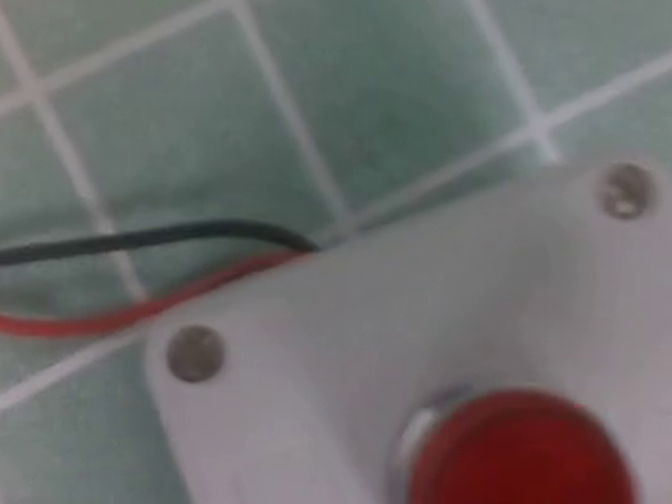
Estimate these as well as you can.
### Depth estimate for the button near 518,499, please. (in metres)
0.127 m.

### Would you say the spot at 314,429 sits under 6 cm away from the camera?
No.

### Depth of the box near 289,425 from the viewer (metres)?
0.141 m.

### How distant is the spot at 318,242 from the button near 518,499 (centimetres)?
8.7 cm.

